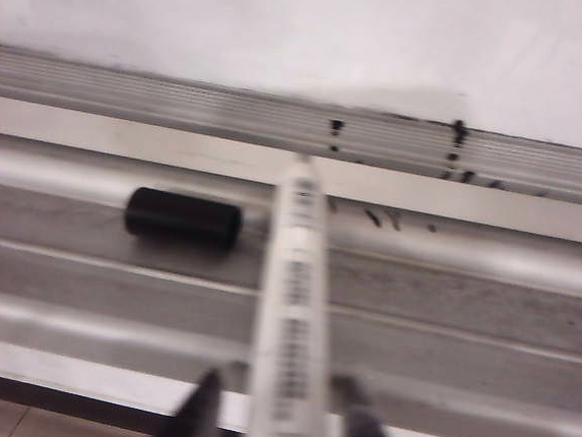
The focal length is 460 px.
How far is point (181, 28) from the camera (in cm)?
13.6
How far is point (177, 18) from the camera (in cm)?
13.4
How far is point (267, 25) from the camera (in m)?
0.132
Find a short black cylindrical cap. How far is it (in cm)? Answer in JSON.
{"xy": [155, 212], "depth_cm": 13.8}
